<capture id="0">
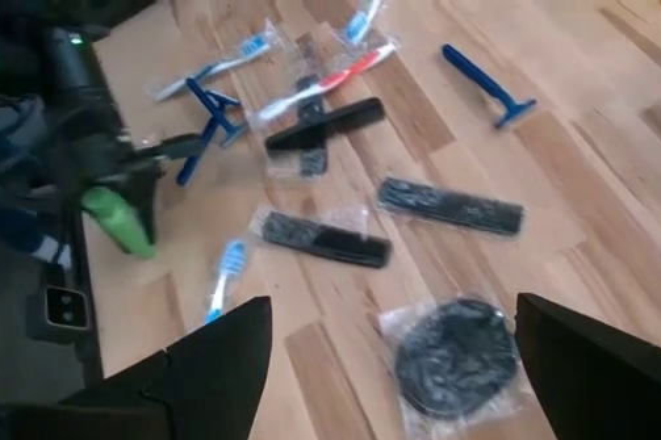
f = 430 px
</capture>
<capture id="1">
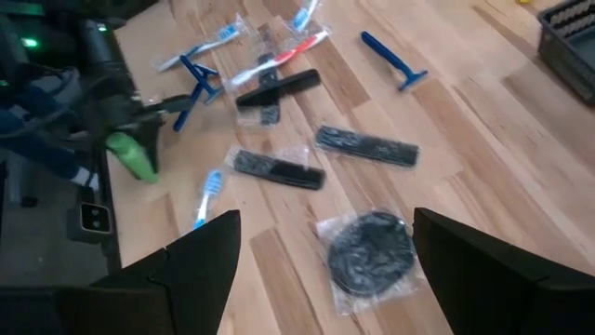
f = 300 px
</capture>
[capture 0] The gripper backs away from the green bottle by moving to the right.
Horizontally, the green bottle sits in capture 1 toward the left.
